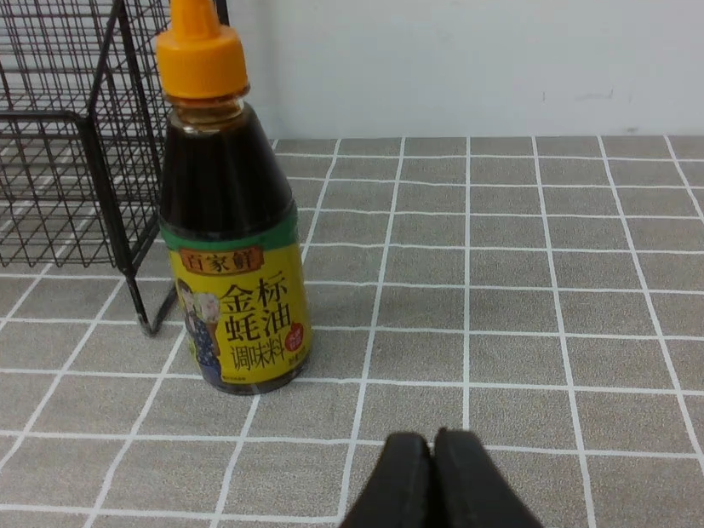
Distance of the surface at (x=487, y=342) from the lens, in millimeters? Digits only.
399
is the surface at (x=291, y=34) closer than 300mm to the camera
nope
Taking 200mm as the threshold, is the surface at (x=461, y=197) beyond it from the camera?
yep
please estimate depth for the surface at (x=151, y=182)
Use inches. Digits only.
19.9
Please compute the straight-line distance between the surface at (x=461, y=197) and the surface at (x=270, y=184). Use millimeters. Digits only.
232
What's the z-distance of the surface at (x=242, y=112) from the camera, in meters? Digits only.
0.316
